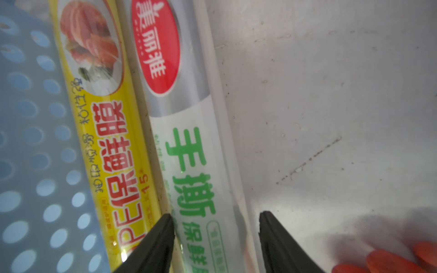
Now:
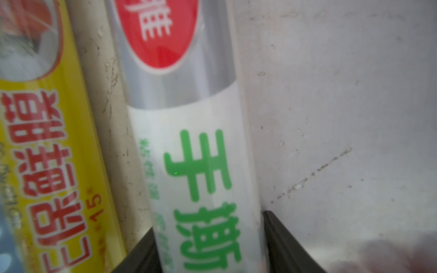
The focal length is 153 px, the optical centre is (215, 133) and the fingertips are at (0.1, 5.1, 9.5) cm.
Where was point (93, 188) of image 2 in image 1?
[143, 169]
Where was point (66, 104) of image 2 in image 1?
[127, 110]
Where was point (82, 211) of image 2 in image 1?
[137, 184]
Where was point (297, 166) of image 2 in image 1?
[296, 153]
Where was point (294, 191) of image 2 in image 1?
[295, 173]
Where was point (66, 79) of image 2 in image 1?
[127, 93]
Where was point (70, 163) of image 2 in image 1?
[129, 150]
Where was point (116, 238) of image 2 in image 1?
[157, 209]
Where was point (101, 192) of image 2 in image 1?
[147, 173]
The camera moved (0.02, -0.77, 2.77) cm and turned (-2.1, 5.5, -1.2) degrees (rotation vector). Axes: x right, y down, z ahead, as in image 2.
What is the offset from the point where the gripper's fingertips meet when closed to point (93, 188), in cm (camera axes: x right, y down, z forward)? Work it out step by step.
In image 1: (143, 169)
Lens distortion: small
Corrected for the turn = (143, 169) rotated by (2.1, -5.5, 1.2) degrees = (124, 163)
Parallax in x = 124 - 93 = 31 px
Pixels from centre = 124 - 215 = -91 px
Depth = (focal length · move right - pixels from centre · move ahead) / parallax = (153 · 0.02 - (-91) · 2.77) / 31 = (3.06 - (-252.07)) / 31 = 255.13 / 31 = 8.2 cm
Right of the camera ≈ -6.6 cm
Down from the camera ≈ 2.8 cm
From the fingertips = (right, down, depth) - fingertips = (-6.6, 2.8, 8.2) - (0.1, 5.1, 9.5) = (-6.7, -2.3, -1.3) cm
Between the fingers? no
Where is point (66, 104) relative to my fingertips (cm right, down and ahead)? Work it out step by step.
In image 1: (127, 110)
Lens distortion: small
Corrected for the turn = (127, 110) rotated by (2.1, -5.5, 1.2) degrees = (106, 100)
Parallax in x = 106 - 66 = 40 px
Pixels from centre = 106 - 215 = -109 px
Depth = (focal length · move right - pixels from centre · move ahead) / parallax = (153 · 0.02 - (-109) · 2.77) / 40 = (3.06 - (-301.93)) / 40 = 304.99 / 40 = 7.6 cm
Right of the camera = (x - centre x) · depth / focal length = (66 - 215) · 7.6 / 153 = -7.4 cm
Down from the camera = (y - centre y) · depth / focal length = (104 - 133) · 7.6 / 153 = -1.4 cm
From the fingertips = (right, down, depth) - fingertips = (-7.4, -1.4, 7.6) - (0.1, 5.1, 9.5) = (-7.5, -6.5, -1.9) cm
Between the fingers? no
